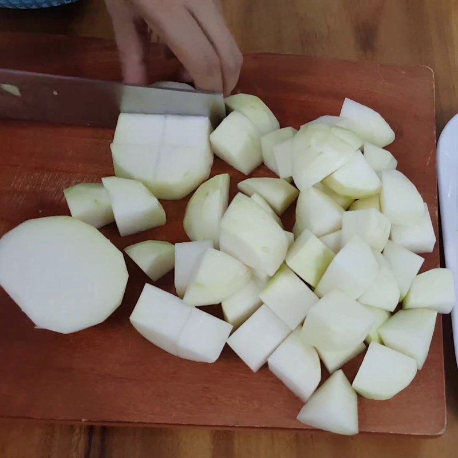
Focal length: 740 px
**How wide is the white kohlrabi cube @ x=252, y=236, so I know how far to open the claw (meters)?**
Just about 0.033 m.

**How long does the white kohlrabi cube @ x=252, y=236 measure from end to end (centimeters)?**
Around 4.7 cm, longest side.

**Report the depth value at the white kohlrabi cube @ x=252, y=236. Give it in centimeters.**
I'd estimate 43.3 cm.

